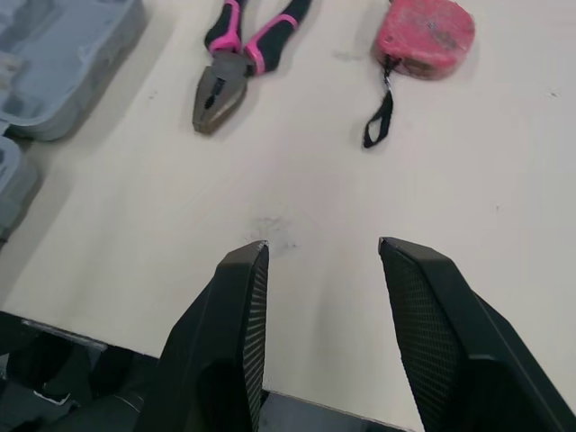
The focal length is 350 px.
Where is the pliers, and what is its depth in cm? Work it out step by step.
Location: (237, 63)
Opposite edges: (205, 39), (266, 72)
Span in pixels = √((266 - 205)² + (72 - 39)²) = 69 px
True span ≈ 4.6 cm
Distance = focal length × true span / span in pixels = 350 × 4.6 / 69 = 23.3 cm
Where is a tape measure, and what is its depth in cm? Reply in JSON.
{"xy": [425, 35], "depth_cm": 23.2}
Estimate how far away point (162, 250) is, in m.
0.187
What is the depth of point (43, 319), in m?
0.170
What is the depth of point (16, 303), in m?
0.172
